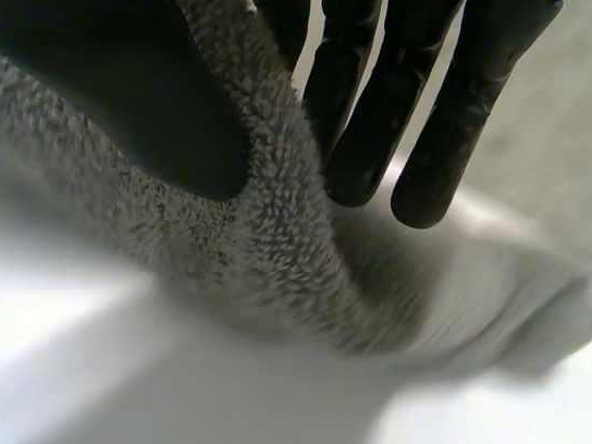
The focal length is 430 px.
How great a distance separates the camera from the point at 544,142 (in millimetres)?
510

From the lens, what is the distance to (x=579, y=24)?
47.2 centimetres

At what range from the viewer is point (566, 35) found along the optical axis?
47.8 centimetres

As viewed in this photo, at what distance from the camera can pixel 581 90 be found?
1.587 ft

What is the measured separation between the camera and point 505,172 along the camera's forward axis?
0.536 meters

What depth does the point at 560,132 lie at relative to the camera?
0.501 meters

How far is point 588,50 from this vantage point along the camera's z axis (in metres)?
0.473

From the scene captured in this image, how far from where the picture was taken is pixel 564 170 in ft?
1.668
